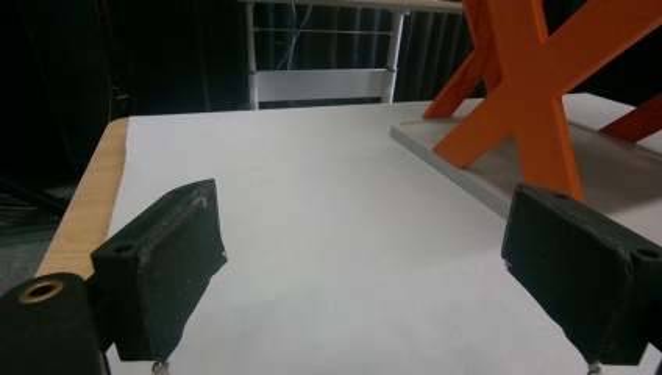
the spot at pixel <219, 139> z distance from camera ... 13.3 inches
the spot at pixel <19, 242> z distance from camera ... 43.8 inches
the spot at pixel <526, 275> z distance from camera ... 3.5 inches
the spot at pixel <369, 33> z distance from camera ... 83.8 inches
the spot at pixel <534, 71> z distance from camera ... 7.9 inches
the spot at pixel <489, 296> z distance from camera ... 6.9 inches
